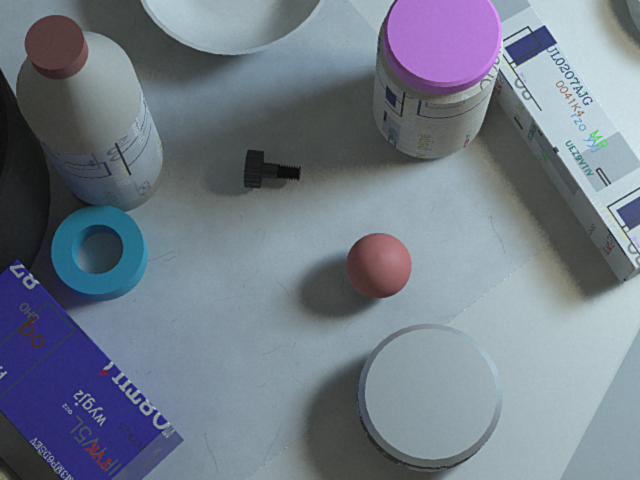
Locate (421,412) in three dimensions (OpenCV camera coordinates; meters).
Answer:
(0.059, 0.101, 0.768)

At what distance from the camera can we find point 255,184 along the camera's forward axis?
82.8cm

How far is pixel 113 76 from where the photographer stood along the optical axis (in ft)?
2.31

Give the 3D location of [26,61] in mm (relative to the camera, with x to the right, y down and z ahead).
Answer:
(-159, -96, 712)

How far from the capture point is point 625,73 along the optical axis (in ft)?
2.83

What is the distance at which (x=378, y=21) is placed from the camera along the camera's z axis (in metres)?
0.87

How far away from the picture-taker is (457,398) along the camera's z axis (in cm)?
77.0

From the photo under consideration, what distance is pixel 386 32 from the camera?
0.74 meters

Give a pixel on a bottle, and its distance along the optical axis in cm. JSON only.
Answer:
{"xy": [89, 114], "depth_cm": 70.0}

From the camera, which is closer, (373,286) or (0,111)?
(373,286)

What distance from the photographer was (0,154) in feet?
2.78

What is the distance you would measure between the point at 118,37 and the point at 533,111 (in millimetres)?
277

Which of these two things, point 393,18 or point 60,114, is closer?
point 60,114

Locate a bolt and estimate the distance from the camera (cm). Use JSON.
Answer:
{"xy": [265, 170], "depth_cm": 82.9}

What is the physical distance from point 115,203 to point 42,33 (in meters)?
0.17

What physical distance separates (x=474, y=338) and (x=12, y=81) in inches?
13.52

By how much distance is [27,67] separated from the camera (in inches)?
27.62

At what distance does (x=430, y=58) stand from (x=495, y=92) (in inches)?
5.05

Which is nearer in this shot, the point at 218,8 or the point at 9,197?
the point at 9,197
